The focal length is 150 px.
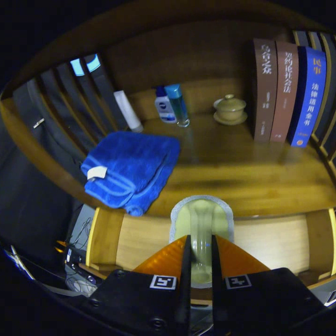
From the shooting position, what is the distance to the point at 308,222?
8.26 inches

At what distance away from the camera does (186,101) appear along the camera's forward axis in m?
0.412

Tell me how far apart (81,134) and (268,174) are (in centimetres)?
41.1

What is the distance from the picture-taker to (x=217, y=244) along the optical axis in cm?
10.3

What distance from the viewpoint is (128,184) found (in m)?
0.261

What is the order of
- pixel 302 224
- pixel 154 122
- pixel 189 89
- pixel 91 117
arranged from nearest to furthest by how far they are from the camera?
pixel 302 224
pixel 91 117
pixel 189 89
pixel 154 122

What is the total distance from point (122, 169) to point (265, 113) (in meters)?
0.293

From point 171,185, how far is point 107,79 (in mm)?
396

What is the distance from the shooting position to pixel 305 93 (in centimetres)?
14.3

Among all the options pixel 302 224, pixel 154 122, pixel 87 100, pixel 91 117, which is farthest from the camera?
pixel 154 122

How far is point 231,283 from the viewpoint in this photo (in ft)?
0.155

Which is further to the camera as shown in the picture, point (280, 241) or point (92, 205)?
point (92, 205)

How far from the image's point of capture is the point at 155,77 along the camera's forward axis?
36.1 centimetres

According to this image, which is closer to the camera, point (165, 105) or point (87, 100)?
point (87, 100)

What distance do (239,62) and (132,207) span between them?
44.0 centimetres

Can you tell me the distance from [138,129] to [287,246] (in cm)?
53.1

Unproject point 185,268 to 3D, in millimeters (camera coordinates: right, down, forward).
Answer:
(6, 69, 72)

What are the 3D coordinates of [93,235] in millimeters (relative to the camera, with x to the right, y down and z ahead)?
(-182, 168, 288)

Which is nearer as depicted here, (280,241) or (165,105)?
(280,241)

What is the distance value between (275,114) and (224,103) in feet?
0.441

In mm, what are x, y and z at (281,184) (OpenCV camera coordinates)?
(191, 32, 208)

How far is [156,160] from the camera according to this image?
0.280 metres

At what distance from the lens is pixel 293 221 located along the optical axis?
0.774 feet
